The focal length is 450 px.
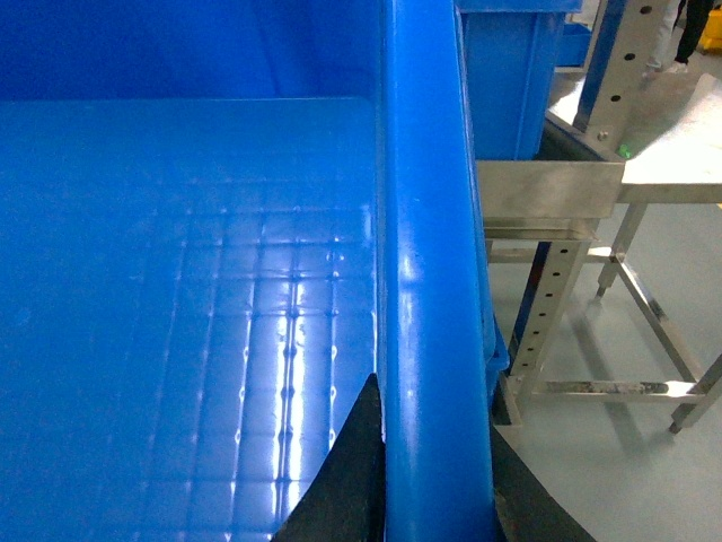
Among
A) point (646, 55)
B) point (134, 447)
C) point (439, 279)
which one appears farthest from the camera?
point (646, 55)

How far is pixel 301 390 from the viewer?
22.6cm

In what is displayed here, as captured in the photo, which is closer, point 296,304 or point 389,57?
point 389,57

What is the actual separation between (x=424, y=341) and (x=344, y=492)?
0.03m

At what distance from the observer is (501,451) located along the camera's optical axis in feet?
0.23

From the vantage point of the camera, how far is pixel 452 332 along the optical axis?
7.5 cm

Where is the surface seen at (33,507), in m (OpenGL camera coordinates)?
(-0.155, -0.105, -0.207)

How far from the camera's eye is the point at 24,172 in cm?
27.6

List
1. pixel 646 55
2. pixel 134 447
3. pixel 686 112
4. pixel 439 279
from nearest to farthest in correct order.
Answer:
pixel 439 279
pixel 134 447
pixel 646 55
pixel 686 112

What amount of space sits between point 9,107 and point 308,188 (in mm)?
207

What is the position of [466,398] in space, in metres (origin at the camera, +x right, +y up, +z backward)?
(0.015, -0.019, -0.072)

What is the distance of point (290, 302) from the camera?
24.5cm

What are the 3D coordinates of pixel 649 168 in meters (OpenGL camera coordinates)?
(0.478, 0.192, -0.775)

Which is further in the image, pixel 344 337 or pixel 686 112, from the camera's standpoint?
pixel 686 112

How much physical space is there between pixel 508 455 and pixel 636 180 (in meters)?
0.81

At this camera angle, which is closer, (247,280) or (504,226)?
(247,280)

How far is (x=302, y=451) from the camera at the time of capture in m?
0.21

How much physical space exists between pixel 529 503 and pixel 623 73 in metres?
0.67

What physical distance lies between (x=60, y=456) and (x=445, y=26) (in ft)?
0.80

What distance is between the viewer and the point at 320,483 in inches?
2.57

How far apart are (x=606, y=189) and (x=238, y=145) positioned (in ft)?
1.53

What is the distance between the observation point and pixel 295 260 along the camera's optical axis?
254 mm

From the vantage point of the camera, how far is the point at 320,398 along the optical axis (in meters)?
0.23
